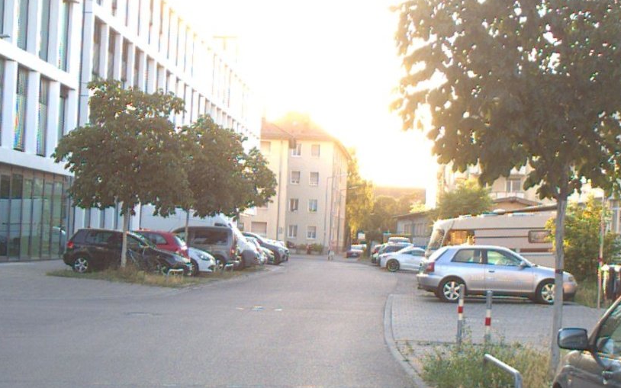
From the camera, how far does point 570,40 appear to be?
1207cm

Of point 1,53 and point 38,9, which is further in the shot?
point 38,9

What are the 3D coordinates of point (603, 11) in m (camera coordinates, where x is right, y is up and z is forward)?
(2.90, 1.72, 12.34)

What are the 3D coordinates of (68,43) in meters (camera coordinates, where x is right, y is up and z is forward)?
(-9.95, 5.92, 50.67)

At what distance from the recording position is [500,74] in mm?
10995

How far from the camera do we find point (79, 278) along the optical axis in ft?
120

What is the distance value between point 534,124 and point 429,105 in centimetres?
114

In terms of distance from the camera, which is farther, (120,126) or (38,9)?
(38,9)

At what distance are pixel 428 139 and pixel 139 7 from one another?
51742 millimetres

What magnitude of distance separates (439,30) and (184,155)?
90.6ft

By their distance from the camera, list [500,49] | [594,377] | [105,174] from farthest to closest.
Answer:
1. [105,174]
2. [500,49]
3. [594,377]

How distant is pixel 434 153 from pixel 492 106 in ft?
2.83

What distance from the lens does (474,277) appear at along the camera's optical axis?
105 feet

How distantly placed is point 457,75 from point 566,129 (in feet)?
3.76

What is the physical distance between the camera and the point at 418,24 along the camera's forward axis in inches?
459

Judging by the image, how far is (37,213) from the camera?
55569mm

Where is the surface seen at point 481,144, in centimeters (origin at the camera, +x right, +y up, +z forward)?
(166, 45, 1203)

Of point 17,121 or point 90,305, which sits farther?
point 17,121

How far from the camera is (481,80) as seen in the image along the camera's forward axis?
11.5m

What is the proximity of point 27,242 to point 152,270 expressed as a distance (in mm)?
19096

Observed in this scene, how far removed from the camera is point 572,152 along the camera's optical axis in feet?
38.5

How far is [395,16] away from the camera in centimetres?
1194

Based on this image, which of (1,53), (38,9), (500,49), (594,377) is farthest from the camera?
(38,9)
